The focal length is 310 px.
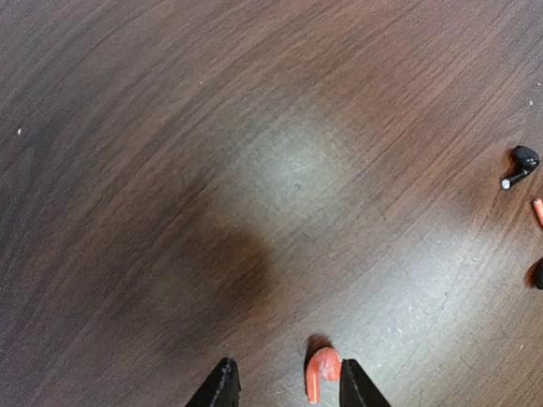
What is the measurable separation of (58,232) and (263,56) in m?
0.14

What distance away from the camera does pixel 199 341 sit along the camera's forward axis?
142 mm

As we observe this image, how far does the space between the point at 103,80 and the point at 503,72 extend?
244mm

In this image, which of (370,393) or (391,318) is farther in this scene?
(391,318)

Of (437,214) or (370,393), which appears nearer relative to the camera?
(370,393)

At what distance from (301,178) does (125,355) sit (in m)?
0.13

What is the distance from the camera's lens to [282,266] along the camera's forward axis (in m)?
0.14

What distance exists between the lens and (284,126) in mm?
149

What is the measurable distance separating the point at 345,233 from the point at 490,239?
0.292ft

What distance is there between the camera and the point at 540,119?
0.504ft

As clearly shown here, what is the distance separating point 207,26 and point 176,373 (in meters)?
0.18

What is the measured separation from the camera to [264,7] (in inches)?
6.01

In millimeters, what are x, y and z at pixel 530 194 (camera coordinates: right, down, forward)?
(161, -7, 150)

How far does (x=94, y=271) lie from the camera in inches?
5.63

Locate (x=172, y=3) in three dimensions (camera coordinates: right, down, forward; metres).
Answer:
(-0.058, -0.116, 0.152)

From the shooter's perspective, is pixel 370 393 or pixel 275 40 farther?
pixel 275 40

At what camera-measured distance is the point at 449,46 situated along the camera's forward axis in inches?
6.07

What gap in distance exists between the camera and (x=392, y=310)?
145mm

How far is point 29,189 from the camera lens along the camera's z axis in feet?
0.47

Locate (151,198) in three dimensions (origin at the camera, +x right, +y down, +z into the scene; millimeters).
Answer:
(-58, -2, 146)

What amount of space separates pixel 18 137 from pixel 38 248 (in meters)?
0.07
